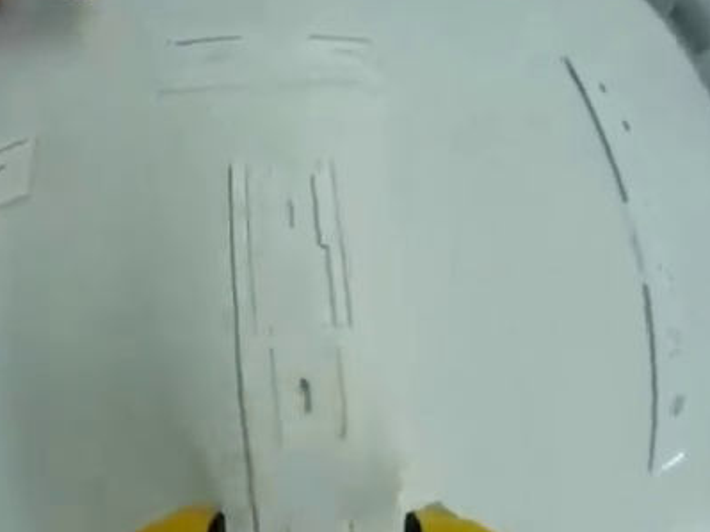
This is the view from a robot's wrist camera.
Check the photo: how much farther is the spot at pixel (34, 177) than the spot at pixel (40, 479)? Round it. Write numbers in words.
one inch

Identify the one closer to the camera: the spot at pixel (203, 527) or the spot at pixel (376, 266).
the spot at pixel (203, 527)

Distance of the spot at pixel (193, 56) from camera < 4.3 inches? Reply YES or NO.
NO

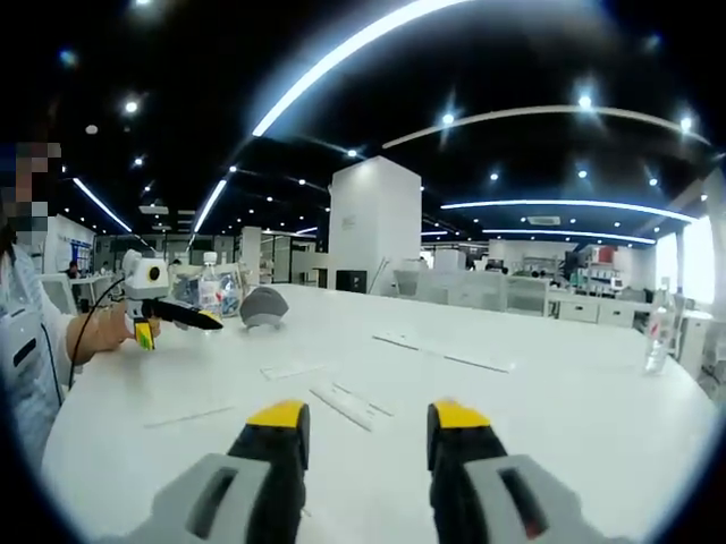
Check the photo: how much farther is the spot at pixel (216, 285) than the spot at pixel (239, 414)? Round it. Write numbers in words.
nine inches

Identify the one closer to the camera: the spot at pixel (194, 442) or the spot at pixel (219, 183).
the spot at pixel (194, 442)

Distance of the spot at pixel (345, 189) from camera < 300 inches? Reply YES or NO.
YES

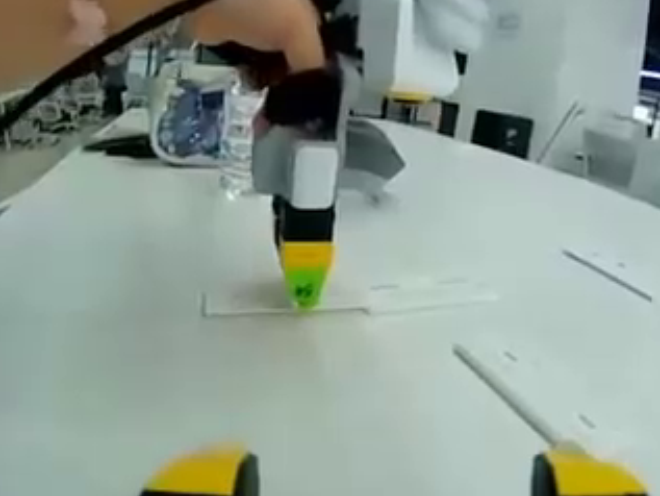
Identify the one closer to the camera: the spot at pixel (569, 61) or the spot at pixel (465, 474).
the spot at pixel (465, 474)

Distance of the spot at pixel (394, 301) from camera < 20 inches? Reply YES or NO.
YES

